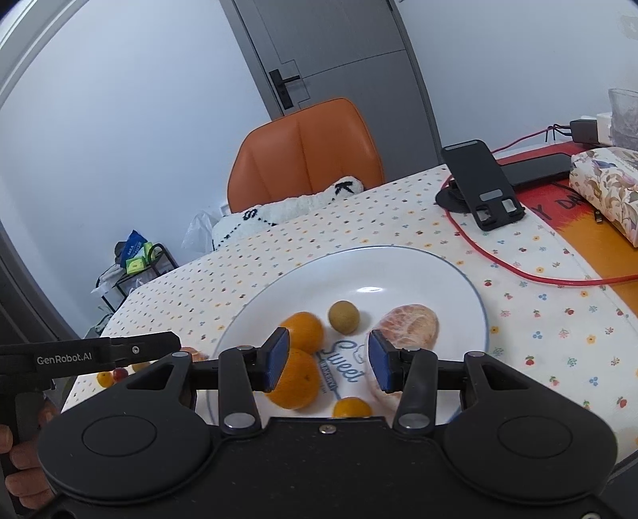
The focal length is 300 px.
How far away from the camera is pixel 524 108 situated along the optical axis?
74.2cm

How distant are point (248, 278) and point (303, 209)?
37.0 cm

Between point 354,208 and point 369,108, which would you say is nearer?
point 354,208

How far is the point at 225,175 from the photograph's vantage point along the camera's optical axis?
162.5 cm

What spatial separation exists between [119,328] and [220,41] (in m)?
1.555

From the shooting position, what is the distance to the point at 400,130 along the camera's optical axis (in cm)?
157.1

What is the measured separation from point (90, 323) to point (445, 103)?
3.256m

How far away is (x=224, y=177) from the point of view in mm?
1632

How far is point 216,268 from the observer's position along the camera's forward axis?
46.2 cm

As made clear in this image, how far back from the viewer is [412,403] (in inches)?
2.50

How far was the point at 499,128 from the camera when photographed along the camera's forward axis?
37.33 inches

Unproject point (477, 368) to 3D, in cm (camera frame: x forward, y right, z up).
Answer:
(7.8, 4.5, -3.1)

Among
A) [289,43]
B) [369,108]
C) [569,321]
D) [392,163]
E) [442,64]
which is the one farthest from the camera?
[392,163]

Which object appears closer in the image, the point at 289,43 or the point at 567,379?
the point at 567,379

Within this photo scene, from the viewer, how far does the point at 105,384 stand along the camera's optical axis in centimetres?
29.0

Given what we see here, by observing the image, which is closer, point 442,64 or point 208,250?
point 442,64

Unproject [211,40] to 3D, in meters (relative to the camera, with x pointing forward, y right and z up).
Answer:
(1.196, -0.641, 1.225)

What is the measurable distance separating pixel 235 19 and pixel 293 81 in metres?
0.515

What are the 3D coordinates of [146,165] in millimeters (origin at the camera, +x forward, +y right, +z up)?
(1517, -1121, 606)

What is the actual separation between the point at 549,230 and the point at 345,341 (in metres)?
0.233

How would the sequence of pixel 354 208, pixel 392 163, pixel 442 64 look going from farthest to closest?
pixel 392 163 > pixel 442 64 > pixel 354 208

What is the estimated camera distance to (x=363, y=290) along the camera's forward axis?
26.3 centimetres

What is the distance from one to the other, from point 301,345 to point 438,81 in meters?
1.545
